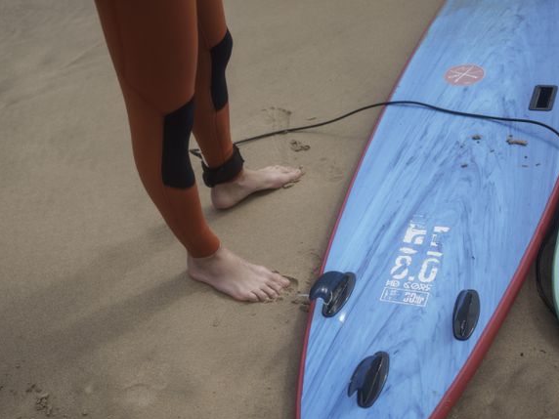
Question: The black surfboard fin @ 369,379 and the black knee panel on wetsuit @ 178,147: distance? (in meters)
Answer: 0.69 m.

